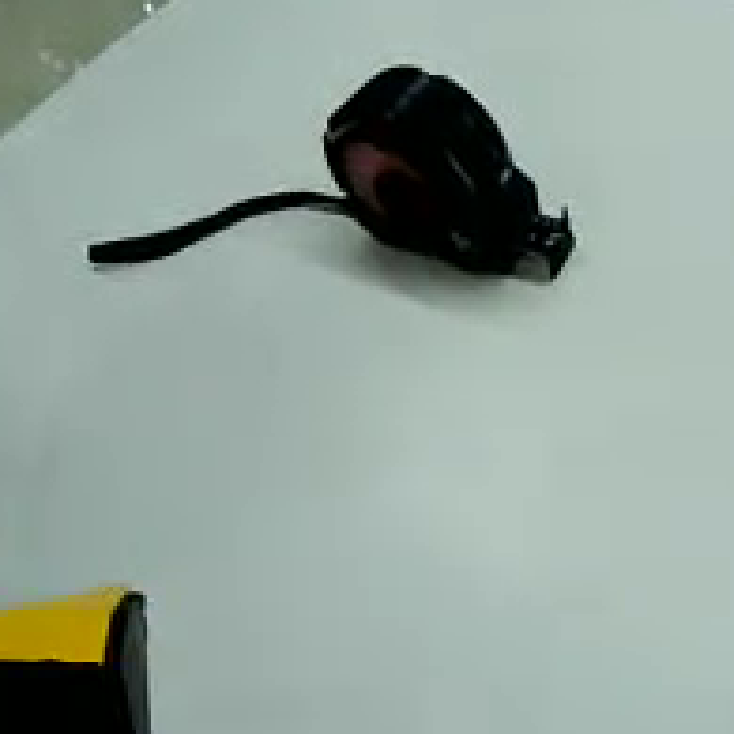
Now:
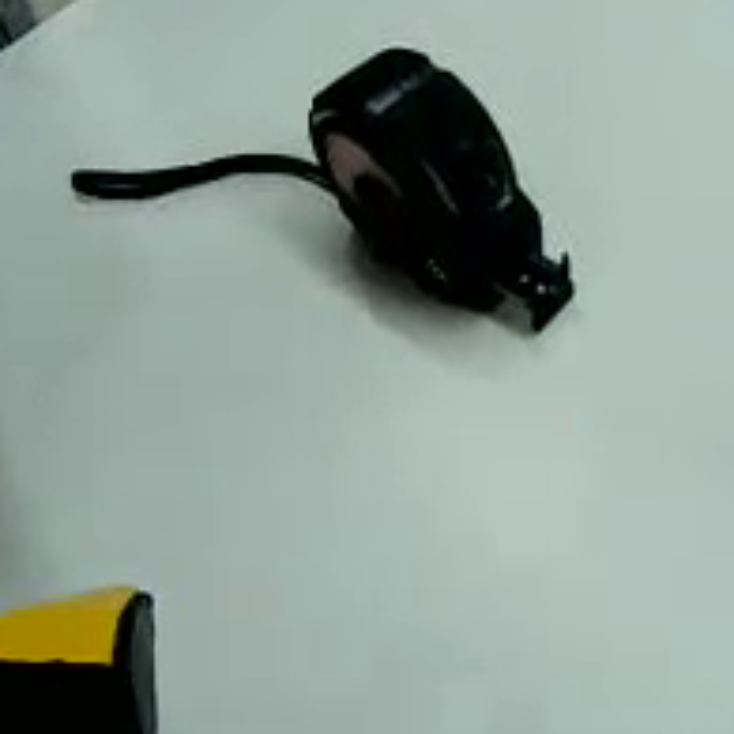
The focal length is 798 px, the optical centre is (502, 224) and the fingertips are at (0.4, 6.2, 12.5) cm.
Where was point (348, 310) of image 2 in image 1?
[383, 299]
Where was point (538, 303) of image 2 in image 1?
[550, 253]
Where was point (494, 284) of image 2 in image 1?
[513, 244]
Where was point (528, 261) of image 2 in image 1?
[532, 222]
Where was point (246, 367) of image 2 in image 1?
[306, 365]
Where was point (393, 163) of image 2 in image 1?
[412, 155]
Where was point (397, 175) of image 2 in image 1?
[416, 163]
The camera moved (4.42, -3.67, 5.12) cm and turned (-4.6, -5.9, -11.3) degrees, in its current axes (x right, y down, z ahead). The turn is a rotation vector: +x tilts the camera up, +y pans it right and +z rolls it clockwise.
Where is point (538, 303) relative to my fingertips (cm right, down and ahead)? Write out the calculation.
Same point in image 1: (550, 253)
Lens distortion: small
Without the rotation = (550, 253) rotated by (4.6, 5.9, 11.3) degrees = (632, 206)
Parallax in y = 206 - 303 = -97 px
Pixels from centre = 206 - 224 = -18 px
Depth = (focal length × move down - pixels from centre × move ahead) / parallax = (798 × (-3.67) - (-18) × 5.12) / (-97) = (-2928.66 - (-92.16)) / (-97) = -2836.5 / (-97) = 29.2 cm
Right of the camera = (x - centre x) × depth / focal length = (538 - 502) × 29.2 / 798 = 1.3 cm
Down from the camera = (y - centre y) × depth / focal length = (303 - 224) × 29.2 / 798 = 2.9 cm
Offset = (right, down, depth) - fingertips = (1.3, 2.9, 29.2) - (0.4, 6.2, 12.5) = (0.9, -3.3, 16.7) cm
Would the fingertips close on that exact spot? no
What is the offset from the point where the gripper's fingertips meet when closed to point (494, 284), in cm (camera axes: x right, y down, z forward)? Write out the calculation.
Same point in image 1: (513, 244)
Lens distortion: small
Without the rotation = (513, 244) rotated by (4.6, 5.9, 11.3) degrees = (597, 190)
Parallax in x = 597 - 494 = 103 px
Pixels from centre = 597 - 502 = 95 px
Depth = (focal length × move right - pixels from centre × move ahead) / parallax = (798 × 4.42 - 95 × 5.12) / 103 = (3527.16 - 486.4) / 103 = 3040.76 / 103 = 29.5 cm
Right of the camera = (x - centre x) × depth / focal length = (494 - 502) × 29.5 / 798 = -0.3 cm
Down from the camera = (y - centre y) × depth / focal length = (284 - 224) × 29.5 / 798 = 2.2 cm
Offset = (right, down, depth) - fingertips = (-0.3, 2.2, 29.5) - (0.4, 6.2, 12.5) = (-0.7, -4.0, 17.0) cm
Would the fingertips close on that exact spot? no
